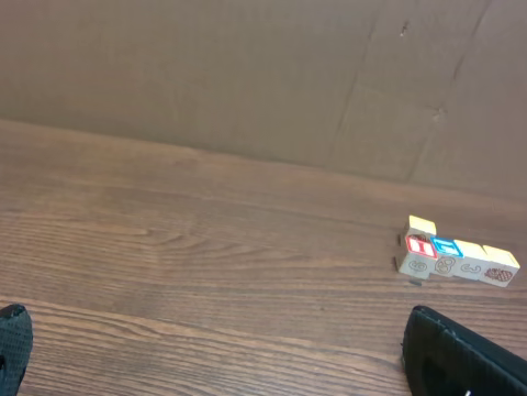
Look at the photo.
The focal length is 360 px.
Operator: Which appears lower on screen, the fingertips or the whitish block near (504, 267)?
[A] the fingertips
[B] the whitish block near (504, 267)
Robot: A
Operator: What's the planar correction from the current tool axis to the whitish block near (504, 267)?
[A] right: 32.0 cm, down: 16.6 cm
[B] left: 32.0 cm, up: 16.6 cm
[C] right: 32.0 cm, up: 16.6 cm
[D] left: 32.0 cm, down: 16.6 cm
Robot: A
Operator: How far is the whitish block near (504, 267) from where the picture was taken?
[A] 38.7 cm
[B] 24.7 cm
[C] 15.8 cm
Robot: A
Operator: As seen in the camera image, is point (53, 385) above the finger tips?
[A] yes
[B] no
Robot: B
